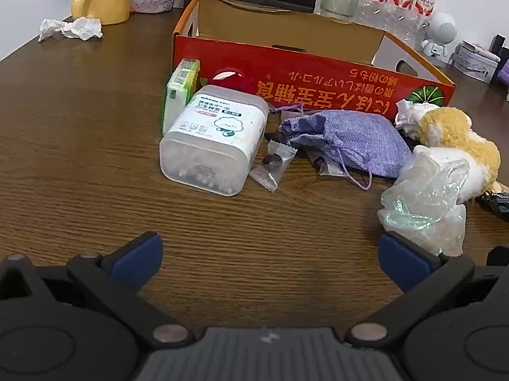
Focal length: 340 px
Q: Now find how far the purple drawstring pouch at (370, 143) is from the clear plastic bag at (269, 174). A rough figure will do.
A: about 0.10 meters
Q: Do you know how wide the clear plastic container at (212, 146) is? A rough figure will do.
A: about 0.06 meters
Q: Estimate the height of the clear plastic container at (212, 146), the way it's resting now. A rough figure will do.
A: about 0.05 meters
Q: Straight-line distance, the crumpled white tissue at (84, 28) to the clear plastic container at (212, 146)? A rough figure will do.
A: about 0.39 meters
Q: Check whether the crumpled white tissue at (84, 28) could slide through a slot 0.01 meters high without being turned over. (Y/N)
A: N
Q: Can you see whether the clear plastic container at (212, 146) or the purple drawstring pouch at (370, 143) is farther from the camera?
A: the purple drawstring pouch
